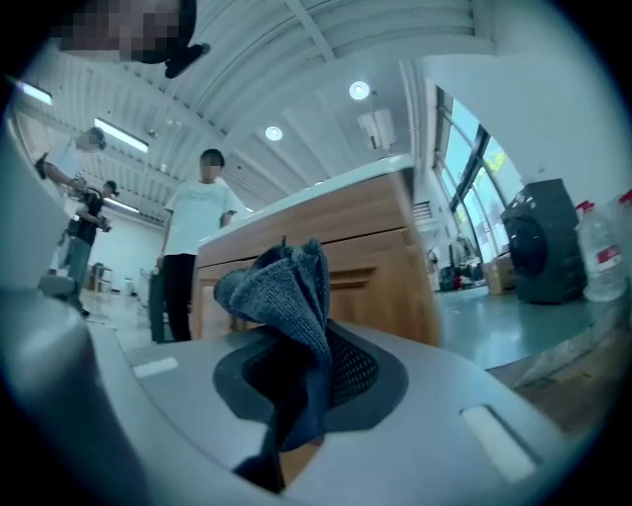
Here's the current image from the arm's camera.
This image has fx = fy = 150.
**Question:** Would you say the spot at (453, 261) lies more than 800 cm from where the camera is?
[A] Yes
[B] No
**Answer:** B

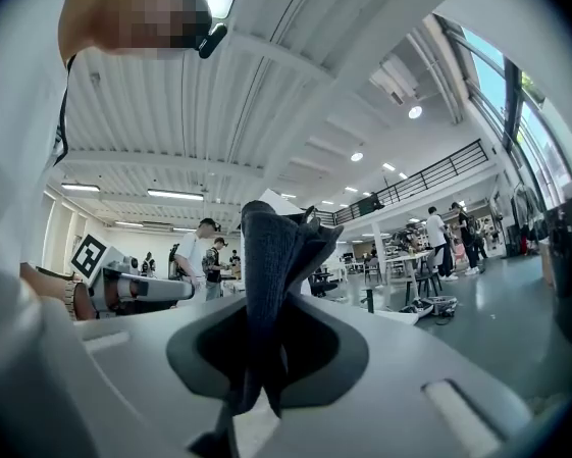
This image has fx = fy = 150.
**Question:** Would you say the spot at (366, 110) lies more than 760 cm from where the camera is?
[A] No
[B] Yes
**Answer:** A

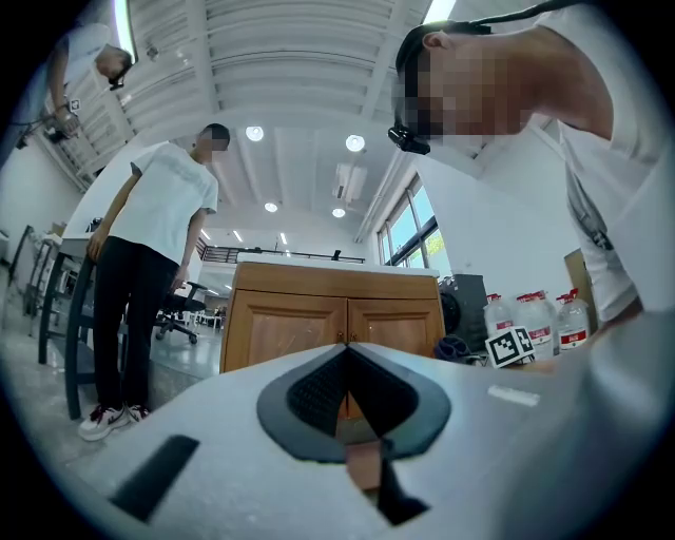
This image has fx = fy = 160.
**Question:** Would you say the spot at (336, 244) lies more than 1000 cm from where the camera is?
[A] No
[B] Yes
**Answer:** A

